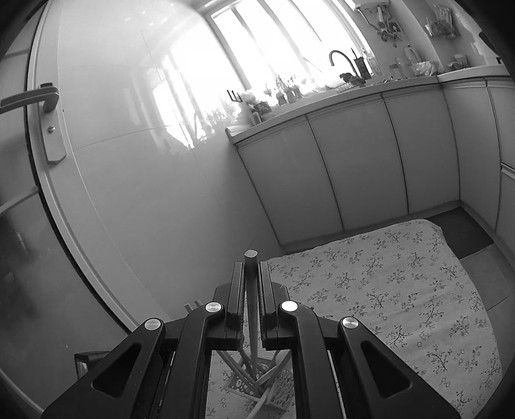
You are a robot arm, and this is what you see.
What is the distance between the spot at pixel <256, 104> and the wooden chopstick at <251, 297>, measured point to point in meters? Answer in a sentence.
It comes to 1.541 m.

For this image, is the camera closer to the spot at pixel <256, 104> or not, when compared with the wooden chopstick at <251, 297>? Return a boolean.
False

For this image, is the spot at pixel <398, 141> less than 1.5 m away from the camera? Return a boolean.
True

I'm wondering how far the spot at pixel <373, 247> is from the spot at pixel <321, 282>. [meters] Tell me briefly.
Straight line: 0.180 m.

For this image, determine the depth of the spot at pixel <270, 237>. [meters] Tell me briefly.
Maybe 1.133 m.

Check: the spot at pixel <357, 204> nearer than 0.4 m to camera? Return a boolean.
False

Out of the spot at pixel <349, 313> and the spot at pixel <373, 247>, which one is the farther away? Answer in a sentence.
It's the spot at pixel <373, 247>.

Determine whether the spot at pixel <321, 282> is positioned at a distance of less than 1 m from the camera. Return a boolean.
True

